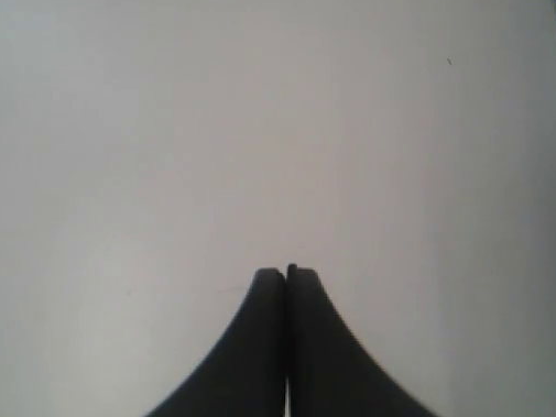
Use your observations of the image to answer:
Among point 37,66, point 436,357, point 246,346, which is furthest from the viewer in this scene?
point 37,66

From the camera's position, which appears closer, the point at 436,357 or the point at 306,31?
the point at 436,357

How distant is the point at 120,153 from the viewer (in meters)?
0.406

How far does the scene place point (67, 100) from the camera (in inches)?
16.57

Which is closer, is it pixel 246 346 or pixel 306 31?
pixel 246 346

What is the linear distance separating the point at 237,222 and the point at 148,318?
8.7 centimetres

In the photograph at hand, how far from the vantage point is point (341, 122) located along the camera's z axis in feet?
1.332

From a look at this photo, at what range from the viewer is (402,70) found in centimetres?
41.8

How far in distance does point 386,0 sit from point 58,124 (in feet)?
0.922

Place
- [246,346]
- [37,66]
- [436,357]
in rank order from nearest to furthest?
[246,346]
[436,357]
[37,66]

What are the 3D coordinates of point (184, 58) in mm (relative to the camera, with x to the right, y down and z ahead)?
(-75, -120, 428)

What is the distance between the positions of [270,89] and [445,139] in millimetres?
137

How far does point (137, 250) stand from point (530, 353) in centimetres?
26.7

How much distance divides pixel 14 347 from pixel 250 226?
0.565 feet

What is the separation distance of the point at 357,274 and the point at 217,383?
30.4cm

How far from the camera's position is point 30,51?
436mm

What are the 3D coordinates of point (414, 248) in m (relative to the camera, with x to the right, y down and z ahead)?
(0.094, 0.027, 0.377)

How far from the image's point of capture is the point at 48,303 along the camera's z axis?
37.5 cm

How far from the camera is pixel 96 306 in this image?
374 mm

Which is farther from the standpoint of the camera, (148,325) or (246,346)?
(148,325)

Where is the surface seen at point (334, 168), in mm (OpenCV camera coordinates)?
(41, -29, 395)

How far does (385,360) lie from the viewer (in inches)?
14.07

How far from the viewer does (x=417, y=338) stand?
1.182 feet
